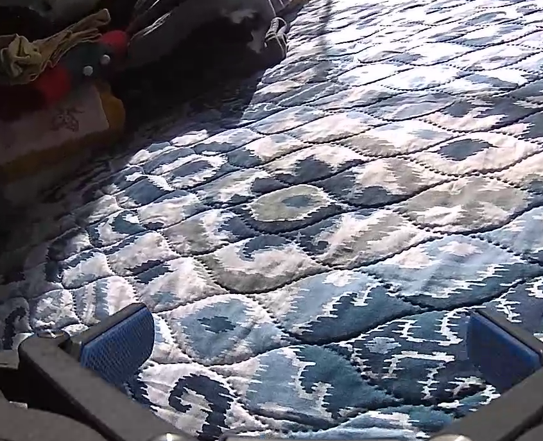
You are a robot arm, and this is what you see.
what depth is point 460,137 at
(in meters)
0.287 m
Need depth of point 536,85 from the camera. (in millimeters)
292 mm
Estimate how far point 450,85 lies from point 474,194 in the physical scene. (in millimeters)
137 mm
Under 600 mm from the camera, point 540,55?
yes
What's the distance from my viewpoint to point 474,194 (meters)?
0.242 m
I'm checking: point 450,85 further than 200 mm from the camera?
yes
